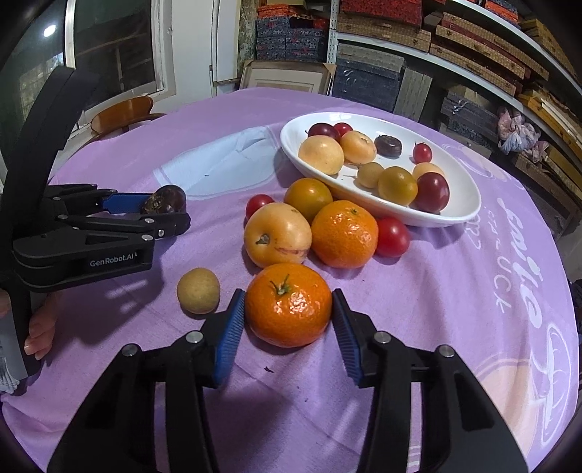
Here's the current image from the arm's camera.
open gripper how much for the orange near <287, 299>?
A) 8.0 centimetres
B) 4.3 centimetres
B
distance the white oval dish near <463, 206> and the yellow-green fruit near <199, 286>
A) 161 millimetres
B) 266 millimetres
B
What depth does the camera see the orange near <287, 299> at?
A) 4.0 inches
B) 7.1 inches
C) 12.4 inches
A
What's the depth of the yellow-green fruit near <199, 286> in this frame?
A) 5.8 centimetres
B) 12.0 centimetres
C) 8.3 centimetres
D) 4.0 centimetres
B
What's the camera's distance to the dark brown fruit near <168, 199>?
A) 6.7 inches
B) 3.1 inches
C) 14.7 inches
A
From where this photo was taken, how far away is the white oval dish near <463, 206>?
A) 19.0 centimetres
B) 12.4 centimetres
A
